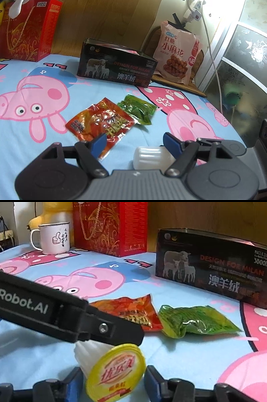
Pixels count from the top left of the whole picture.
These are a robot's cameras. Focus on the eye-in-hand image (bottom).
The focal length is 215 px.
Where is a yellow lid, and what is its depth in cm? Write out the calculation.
Location: (114, 373)
Opposite edges: (90, 399), (140, 349)
Size in the image = √((140 − 90)² + (399 − 349)²) = 71 px
Actual size ≈ 4.3 cm
Depth = focal length × actual size / size in the image = 215 × 4.3 / 71 = 13.0 cm
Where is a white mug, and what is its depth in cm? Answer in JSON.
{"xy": [53, 237], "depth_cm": 52.5}
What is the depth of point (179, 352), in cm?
18.5
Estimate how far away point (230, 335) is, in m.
0.199
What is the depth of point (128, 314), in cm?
22.6
